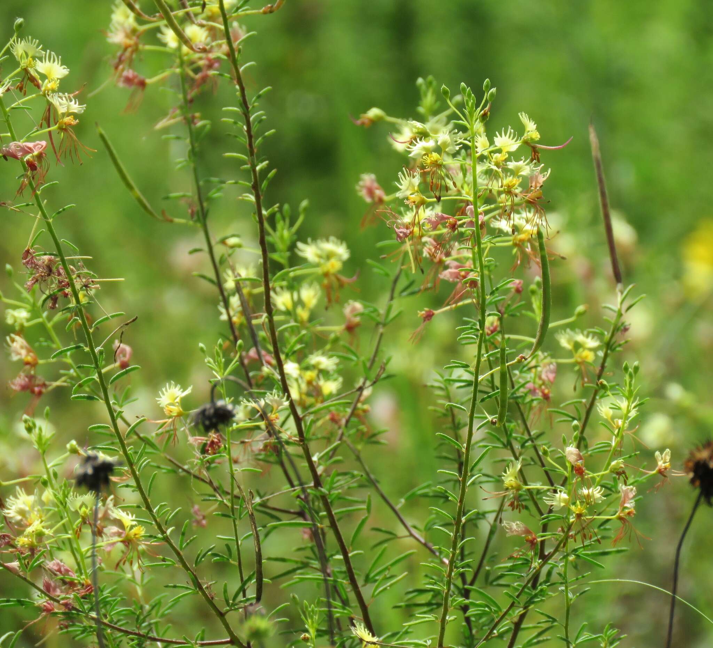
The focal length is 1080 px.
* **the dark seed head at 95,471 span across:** 0.014 m
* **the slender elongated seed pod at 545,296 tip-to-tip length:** 0.050 m
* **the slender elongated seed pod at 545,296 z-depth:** 0.410 m
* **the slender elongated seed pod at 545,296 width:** 0.003 m
